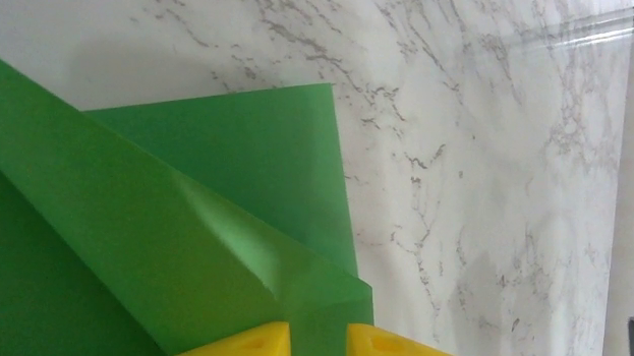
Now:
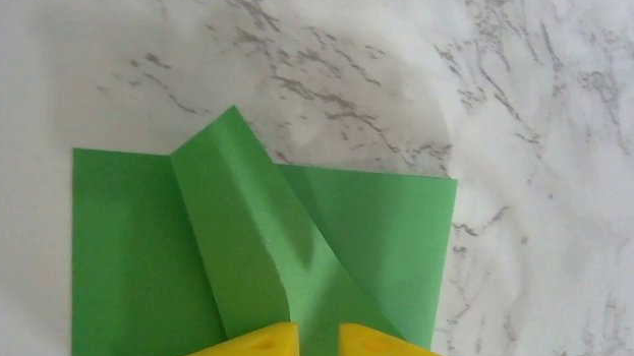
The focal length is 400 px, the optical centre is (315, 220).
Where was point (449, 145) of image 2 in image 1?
[396, 88]
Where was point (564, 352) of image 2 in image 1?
[502, 276]
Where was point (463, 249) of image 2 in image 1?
[418, 180]
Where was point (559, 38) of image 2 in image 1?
[460, 4]
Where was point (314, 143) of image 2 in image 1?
[300, 80]
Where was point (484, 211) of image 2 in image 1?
[429, 147]
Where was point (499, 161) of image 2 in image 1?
[433, 104]
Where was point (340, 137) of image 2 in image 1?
[318, 76]
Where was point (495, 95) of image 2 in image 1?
[423, 48]
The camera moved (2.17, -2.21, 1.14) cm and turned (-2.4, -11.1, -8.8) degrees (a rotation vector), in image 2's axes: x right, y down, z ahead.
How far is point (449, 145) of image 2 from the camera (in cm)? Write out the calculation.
Same point in image 1: (396, 88)
Lens distortion: small
Without the rotation = (396, 88) rotated by (2.4, 11.1, 8.8) degrees = (506, 81)
Shift in y = 81 - 145 = -64 px
Pixels from centre = 81 - 220 = -139 px
Depth = (focal length × move down - pixels from centre × move ahead) / shift = (400 × (-2.21) - (-139) × 1.14) / (-64) = (-884 - (-158.46)) / (-64) = -725.54 / (-64) = 11.3 cm
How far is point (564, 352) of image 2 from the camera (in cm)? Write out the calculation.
Same point in image 1: (502, 276)
Lens distortion: small
Without the rotation = (502, 276) rotated by (2.4, 11.1, 8.8) degrees = (594, 302)
Shift in y = 302 - 352 = -50 px
Pixels from centre = 302 - 220 = 82 px
Depth = (focal length × move down - pixels from centre × move ahead) / shift = (400 × (-2.21) - 82 × 1.14) / (-50) = (-884 - 93.48) / (-50) = -977.48 / (-50) = 19.5 cm
